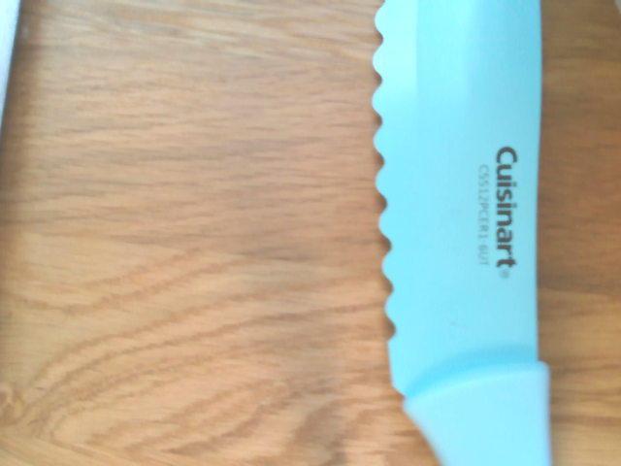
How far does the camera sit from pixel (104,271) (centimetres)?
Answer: roughly 14.2 centimetres
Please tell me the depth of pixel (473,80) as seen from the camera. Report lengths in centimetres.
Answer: roughly 13.0 centimetres
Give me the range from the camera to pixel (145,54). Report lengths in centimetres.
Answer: roughly 14.3 centimetres
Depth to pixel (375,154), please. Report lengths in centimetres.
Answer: roughly 14.2 centimetres
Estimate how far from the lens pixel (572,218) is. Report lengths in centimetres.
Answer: roughly 14.1 centimetres
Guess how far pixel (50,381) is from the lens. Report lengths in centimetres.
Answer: roughly 14.1 centimetres
